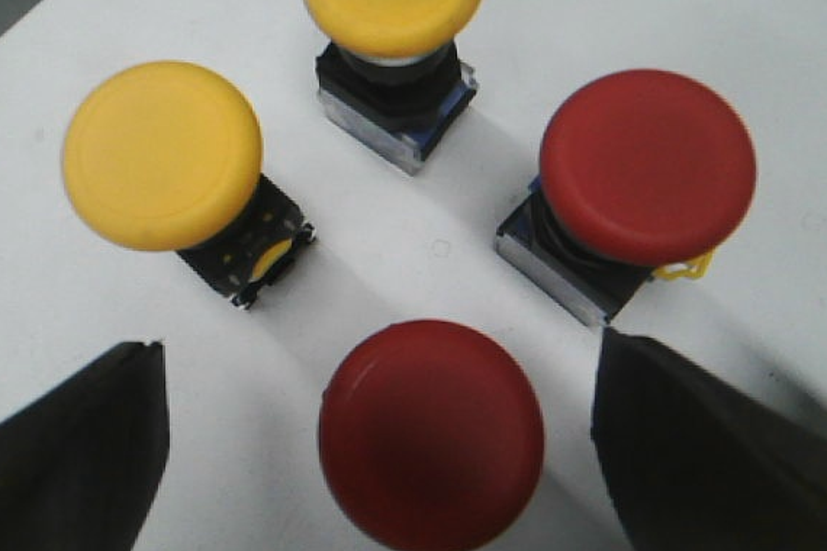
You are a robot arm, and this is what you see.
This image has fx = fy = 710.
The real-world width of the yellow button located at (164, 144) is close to 4 centimeters.
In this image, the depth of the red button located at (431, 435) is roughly 12 centimeters.
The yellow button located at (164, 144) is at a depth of 13 centimeters.
